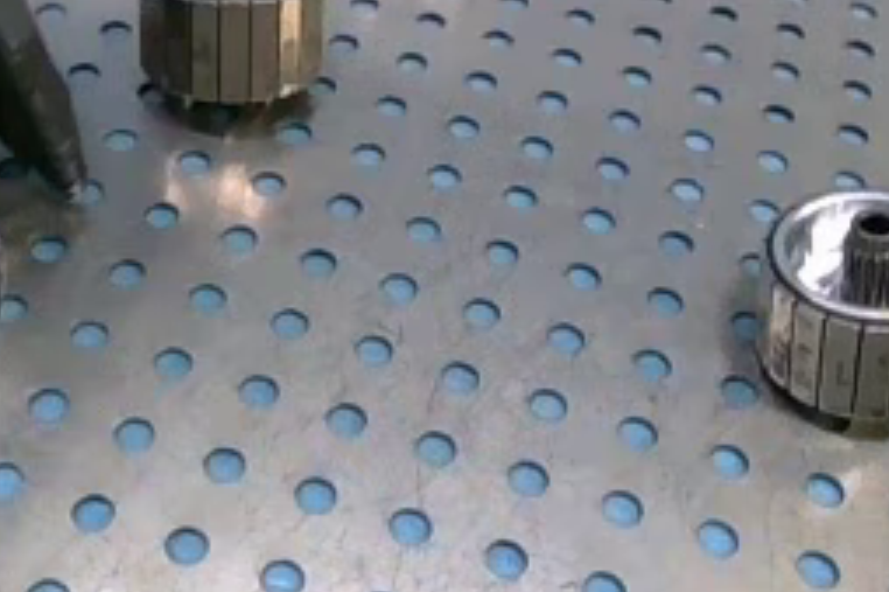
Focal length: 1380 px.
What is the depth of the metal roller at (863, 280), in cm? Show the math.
Physical size ≈ 3.7 cm
Edge pixels: (847, 421), (873, 194)
Size in the image = sqrt((873 - 847)^2 + (421 - 194)^2) = 228 px
Depth = focal length * physical size / size in the image = 1380 * 3.7 / 228 = 22.4 cm
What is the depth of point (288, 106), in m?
0.272
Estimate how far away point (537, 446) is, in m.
0.218
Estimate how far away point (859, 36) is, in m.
0.300
